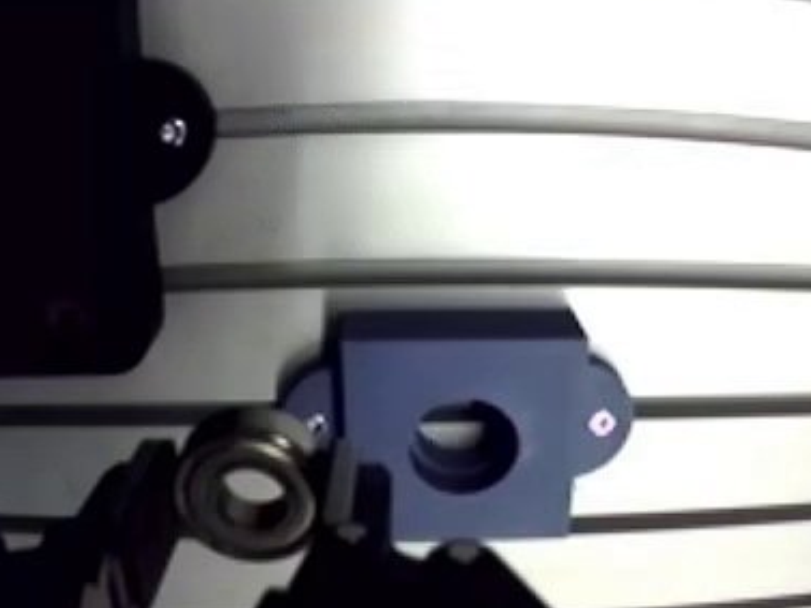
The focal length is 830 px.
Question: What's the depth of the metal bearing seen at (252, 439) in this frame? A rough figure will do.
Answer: About 17 centimeters

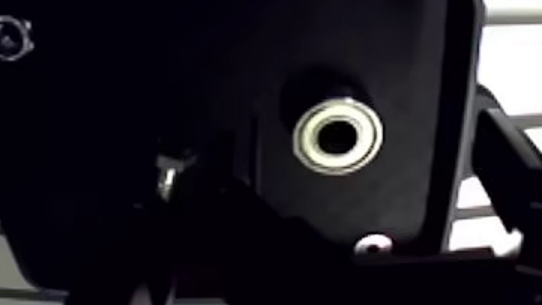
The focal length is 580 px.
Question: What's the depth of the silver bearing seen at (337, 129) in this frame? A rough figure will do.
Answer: About 22 centimeters

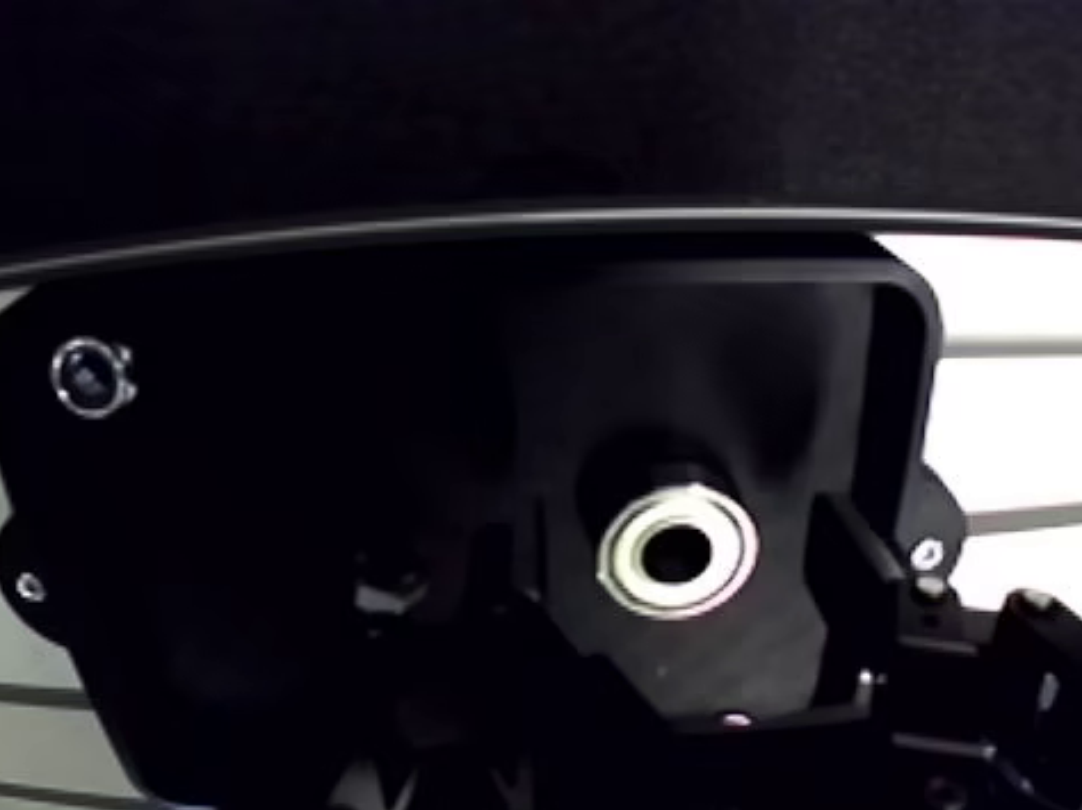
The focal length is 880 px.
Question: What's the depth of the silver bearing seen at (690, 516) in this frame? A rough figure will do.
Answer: About 18 centimeters

